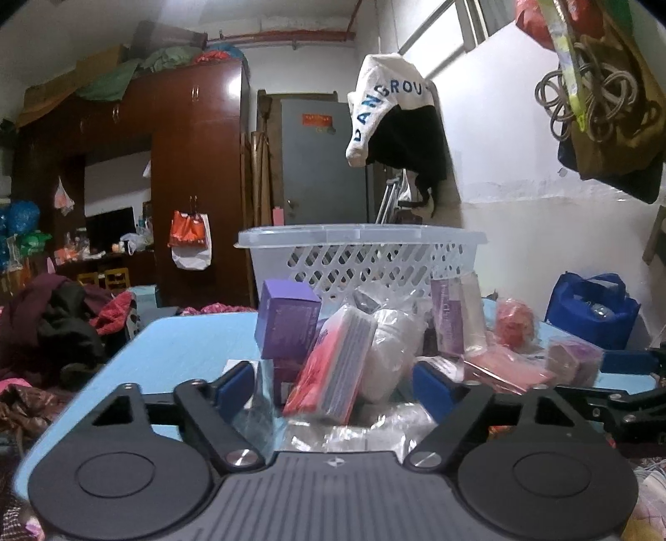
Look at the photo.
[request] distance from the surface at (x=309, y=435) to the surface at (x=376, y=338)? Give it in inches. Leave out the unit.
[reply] 3.5
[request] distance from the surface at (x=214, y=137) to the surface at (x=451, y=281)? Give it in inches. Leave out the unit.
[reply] 95.7
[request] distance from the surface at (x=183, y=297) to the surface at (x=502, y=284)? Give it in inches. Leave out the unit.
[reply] 87.8
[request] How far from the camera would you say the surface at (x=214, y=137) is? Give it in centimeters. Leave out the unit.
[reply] 206.6
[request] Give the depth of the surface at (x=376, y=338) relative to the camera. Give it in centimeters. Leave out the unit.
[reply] 22.1
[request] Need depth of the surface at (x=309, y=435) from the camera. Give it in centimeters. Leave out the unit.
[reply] 15.7
